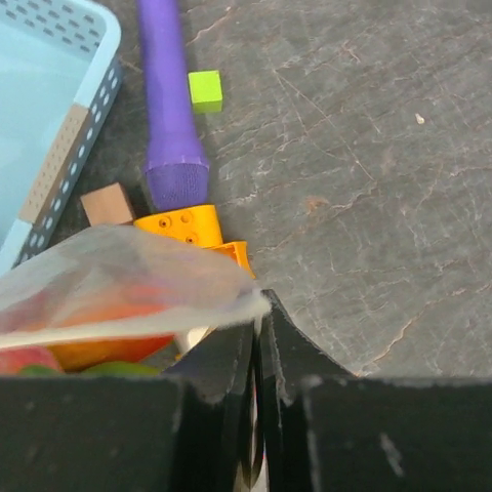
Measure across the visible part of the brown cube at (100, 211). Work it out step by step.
True size ≈ 3.1 cm
Edge pixels: (86, 216), (127, 202)
Apparent size = √((127 - 86)² + (216 - 202)²) = 43 px
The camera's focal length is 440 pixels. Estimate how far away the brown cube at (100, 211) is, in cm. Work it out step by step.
Distance = focal length × true size / apparent size = 440 × 3.1 / 43 = 31.7 cm
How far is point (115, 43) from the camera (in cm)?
28.0
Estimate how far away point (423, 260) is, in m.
0.39
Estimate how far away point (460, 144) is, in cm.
39.6
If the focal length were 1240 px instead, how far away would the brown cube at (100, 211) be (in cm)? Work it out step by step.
Distance = focal length × true size / apparent size = 1240 × 3.1 / 43 = 89.4 cm
